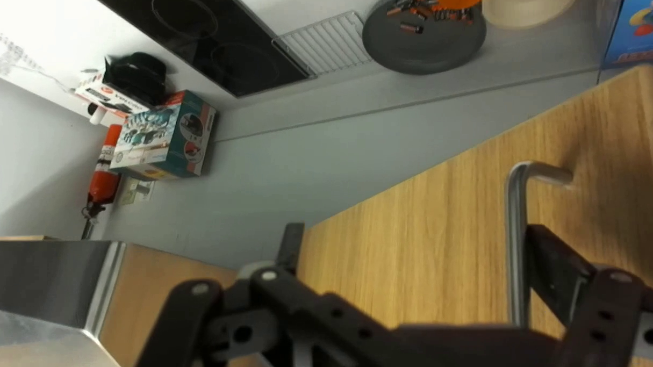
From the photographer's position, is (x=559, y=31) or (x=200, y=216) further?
(x=200, y=216)

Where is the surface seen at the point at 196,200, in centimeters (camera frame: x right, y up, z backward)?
(-42.4, -5.5, -129.9)

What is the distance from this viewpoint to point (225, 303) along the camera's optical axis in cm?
11.1

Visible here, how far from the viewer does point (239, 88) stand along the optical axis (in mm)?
1198

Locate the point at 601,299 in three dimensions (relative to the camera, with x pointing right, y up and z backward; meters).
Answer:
(0.068, -0.029, -0.096)

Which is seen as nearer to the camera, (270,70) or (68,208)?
(270,70)

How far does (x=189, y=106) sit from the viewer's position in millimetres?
1260

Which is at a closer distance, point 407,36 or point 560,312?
point 560,312

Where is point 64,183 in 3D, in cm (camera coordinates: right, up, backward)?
(-99.8, 0.0, -152.1)

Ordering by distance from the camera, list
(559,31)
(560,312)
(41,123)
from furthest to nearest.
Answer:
(41,123) → (559,31) → (560,312)

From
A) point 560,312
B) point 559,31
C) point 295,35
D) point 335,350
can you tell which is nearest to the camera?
point 335,350

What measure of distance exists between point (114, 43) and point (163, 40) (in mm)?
160

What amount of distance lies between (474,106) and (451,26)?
180 mm

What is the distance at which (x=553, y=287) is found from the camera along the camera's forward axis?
0.132 m

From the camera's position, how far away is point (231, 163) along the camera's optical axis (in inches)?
49.76

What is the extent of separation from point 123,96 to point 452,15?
98.3cm

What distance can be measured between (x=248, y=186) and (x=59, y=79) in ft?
2.394

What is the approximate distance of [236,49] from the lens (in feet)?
3.322

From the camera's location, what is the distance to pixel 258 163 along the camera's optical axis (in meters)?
1.202

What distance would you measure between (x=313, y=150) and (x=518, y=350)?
102.1 centimetres

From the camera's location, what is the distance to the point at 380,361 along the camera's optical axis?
74mm

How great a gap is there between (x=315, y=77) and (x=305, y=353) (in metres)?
1.036

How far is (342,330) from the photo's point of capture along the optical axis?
0.086m
